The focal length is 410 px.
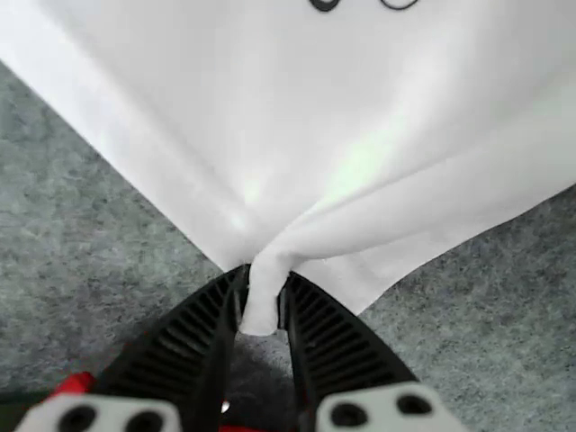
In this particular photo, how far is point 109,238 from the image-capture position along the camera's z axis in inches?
5.28

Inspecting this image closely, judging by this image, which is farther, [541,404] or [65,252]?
[541,404]

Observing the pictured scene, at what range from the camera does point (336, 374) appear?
0.085 metres

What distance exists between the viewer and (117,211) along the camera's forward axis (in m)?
0.130

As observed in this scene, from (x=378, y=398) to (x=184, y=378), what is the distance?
0.039 m

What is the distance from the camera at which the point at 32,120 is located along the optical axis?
0.385 ft

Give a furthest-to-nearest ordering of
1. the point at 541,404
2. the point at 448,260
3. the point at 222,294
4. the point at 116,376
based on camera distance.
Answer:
the point at 541,404 > the point at 448,260 > the point at 222,294 > the point at 116,376

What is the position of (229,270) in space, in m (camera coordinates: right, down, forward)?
(-0.015, 0.018, 0.128)

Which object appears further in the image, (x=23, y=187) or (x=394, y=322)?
(x=394, y=322)

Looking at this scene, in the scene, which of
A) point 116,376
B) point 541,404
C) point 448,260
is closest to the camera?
point 116,376

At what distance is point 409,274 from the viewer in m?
0.143

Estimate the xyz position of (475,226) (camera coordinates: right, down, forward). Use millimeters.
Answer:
(65, 5, 134)

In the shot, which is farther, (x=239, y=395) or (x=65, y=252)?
(x=239, y=395)

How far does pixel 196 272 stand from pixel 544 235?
4.74 inches

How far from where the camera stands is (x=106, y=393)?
78mm

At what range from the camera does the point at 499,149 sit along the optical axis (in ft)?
0.399

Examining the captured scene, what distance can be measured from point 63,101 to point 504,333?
0.174 metres

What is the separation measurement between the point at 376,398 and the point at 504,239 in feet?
0.304

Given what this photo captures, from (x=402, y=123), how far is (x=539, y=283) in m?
0.083

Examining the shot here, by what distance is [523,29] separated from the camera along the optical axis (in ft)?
0.377

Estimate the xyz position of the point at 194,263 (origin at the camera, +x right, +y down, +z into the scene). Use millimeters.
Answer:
(-28, 18, 140)

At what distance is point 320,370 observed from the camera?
0.285 ft
